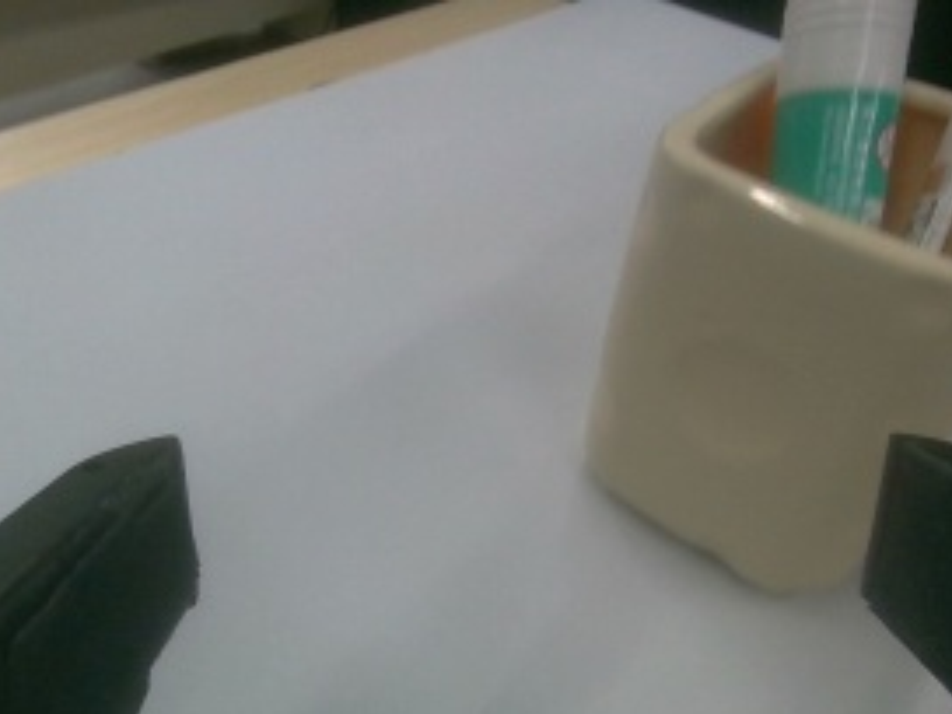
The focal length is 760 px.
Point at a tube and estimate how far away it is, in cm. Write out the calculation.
Pixel: (845, 106)
Endpoints: (774, 94), (899, 114)
Size in the image = √((899 - 774)² + (114 - 94)²) = 127 px
Physical size ≈ 2.6 cm
Depth = focal length · physical size / size in the image = 760 · 2.6 / 127 = 15.6 cm
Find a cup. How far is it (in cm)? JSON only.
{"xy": [799, 383], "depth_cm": 15.4}
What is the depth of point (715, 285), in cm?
15.6
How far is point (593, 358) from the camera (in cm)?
27.1
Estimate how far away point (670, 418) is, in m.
0.184
